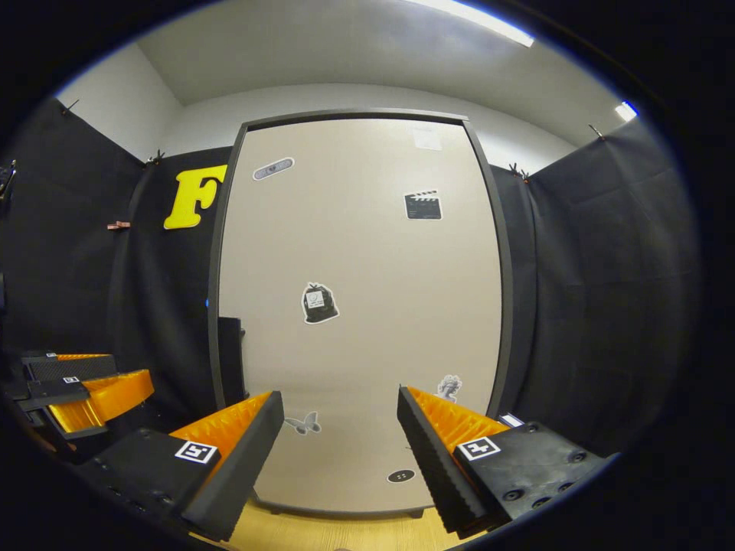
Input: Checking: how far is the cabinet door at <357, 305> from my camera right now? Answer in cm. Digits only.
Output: 25.4
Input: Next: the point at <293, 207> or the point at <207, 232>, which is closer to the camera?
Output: point at <293, 207>
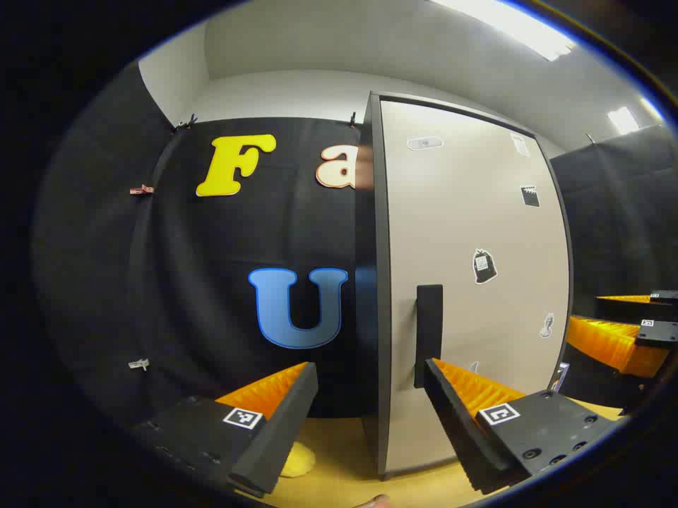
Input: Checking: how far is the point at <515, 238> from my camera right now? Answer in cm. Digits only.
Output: 25.7
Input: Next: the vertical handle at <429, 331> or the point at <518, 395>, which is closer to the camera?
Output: point at <518, 395>
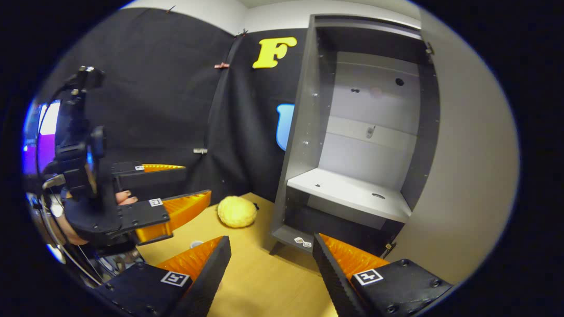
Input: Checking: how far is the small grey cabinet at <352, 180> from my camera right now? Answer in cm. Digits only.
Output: 51.1
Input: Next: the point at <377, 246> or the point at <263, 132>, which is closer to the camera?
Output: point at <377, 246>
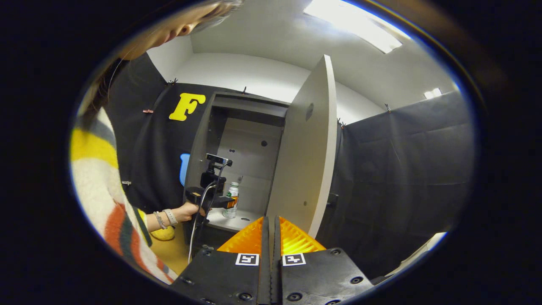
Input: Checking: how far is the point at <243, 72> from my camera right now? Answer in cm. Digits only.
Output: 120.7
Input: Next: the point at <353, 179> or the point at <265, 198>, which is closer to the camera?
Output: point at <265, 198>
